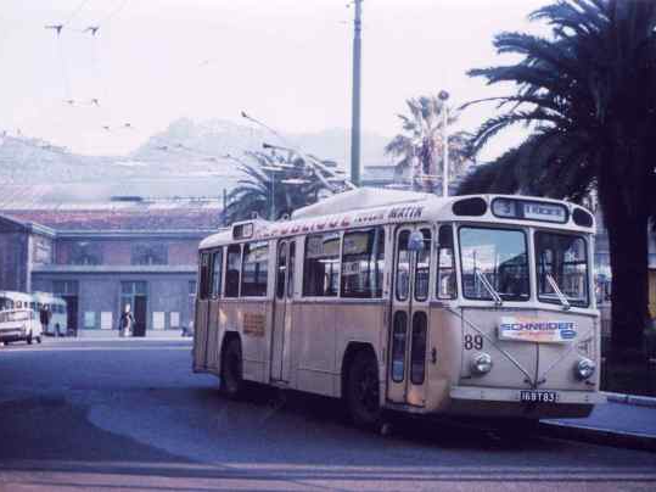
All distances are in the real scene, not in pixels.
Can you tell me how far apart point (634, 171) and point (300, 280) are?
26.0 feet

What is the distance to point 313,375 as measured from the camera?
50.3ft

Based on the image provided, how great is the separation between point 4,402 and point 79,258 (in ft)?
206

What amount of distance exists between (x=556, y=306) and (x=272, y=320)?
221 inches

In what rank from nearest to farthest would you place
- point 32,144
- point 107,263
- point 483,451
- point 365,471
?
point 365,471 → point 483,451 → point 32,144 → point 107,263

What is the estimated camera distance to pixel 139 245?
76755 mm

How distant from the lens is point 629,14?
21.1 metres

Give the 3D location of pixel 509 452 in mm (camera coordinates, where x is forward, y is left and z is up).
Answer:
(12145, -2026, -2305)

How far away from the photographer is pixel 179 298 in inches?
2937

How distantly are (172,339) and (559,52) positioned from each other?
4447 cm

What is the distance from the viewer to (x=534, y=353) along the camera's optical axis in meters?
12.4

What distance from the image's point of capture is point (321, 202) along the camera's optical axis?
16752 mm

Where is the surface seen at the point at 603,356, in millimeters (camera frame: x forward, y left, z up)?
(23476, -5945, -2381)

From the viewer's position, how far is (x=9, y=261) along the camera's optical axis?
243 ft

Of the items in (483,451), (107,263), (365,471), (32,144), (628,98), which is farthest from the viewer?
(107,263)

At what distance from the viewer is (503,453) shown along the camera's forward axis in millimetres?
12013

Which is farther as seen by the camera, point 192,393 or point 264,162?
point 264,162

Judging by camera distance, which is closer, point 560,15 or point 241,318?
point 241,318

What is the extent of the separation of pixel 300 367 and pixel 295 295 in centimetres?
108

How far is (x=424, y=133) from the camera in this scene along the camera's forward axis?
162 ft

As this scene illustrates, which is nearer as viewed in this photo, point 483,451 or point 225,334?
point 483,451

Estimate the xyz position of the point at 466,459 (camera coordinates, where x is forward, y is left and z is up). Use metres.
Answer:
(11.36, -1.45, -2.23)

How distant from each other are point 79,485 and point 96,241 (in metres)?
69.8
